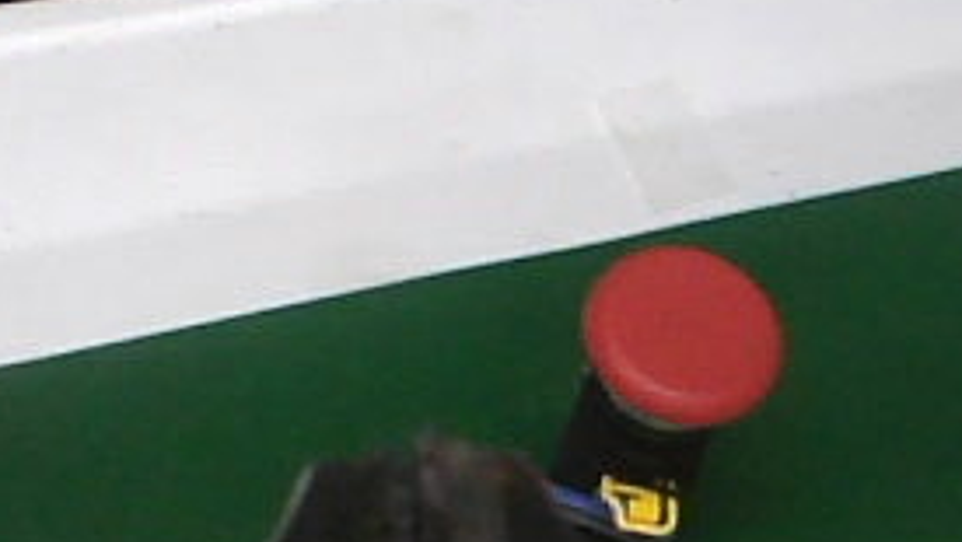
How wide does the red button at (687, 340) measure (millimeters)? 39 mm.
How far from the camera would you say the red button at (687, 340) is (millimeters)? 332 mm.
